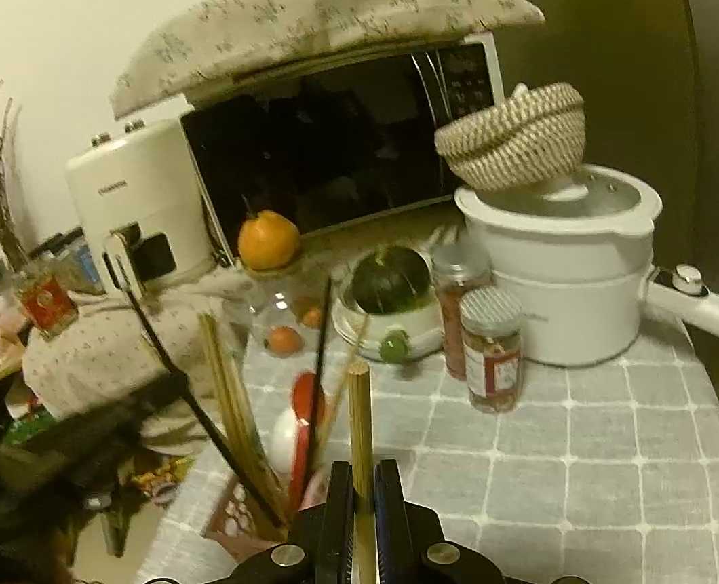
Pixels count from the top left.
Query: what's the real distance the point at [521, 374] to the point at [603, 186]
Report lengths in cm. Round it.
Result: 24 cm
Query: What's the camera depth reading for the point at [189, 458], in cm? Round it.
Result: 70 cm
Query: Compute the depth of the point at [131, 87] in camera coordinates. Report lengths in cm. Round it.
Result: 43 cm
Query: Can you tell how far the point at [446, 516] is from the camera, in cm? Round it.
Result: 31 cm
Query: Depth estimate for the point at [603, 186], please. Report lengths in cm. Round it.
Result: 41 cm
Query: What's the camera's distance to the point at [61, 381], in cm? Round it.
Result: 63 cm
